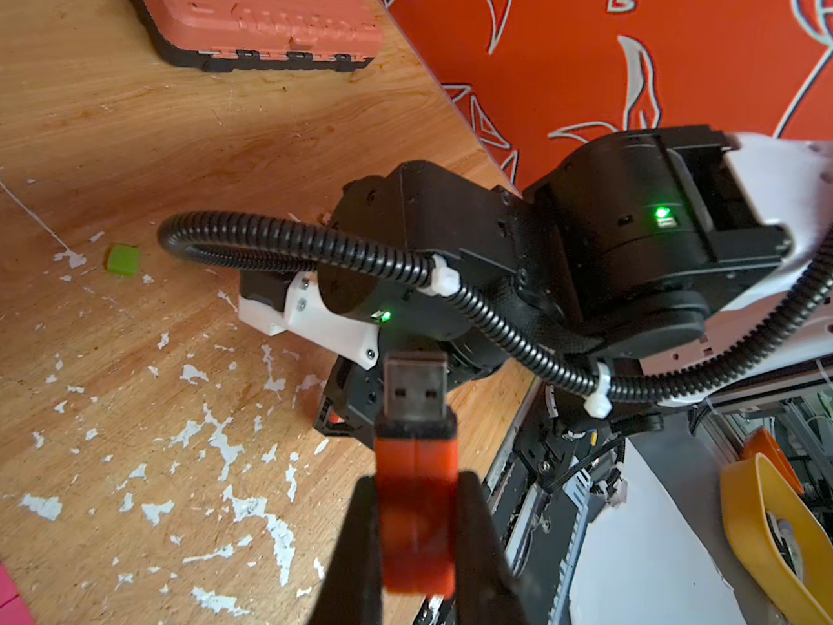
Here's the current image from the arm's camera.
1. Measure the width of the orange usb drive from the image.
1.6 centimetres
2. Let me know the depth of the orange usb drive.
8.4 centimetres
